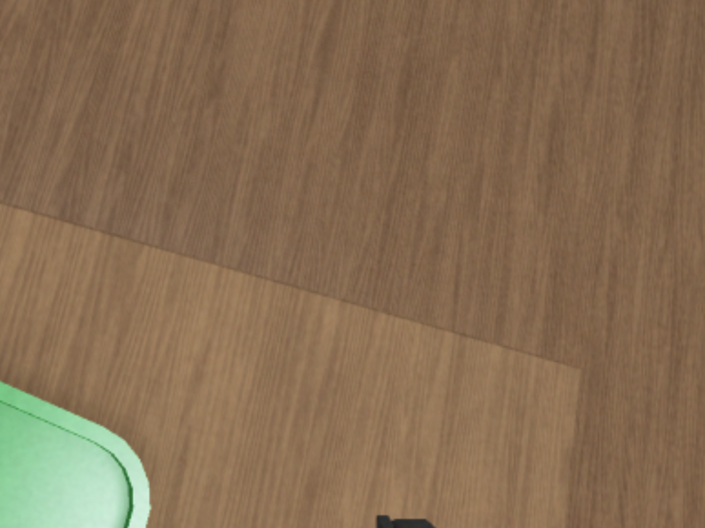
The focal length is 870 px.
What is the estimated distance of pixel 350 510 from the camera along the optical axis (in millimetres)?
441

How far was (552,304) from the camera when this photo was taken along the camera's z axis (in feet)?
4.975

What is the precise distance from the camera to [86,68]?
126.1 centimetres

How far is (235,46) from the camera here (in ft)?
4.497

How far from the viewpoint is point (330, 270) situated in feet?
4.466

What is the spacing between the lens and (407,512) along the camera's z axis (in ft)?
1.486

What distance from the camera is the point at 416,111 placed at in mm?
1484
